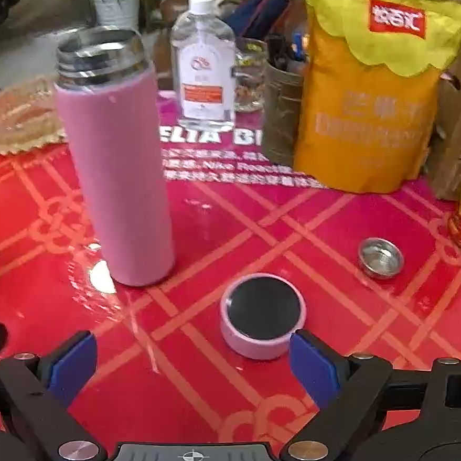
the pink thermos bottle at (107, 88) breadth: 6.0 cm
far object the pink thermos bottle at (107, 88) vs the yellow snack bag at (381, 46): the yellow snack bag
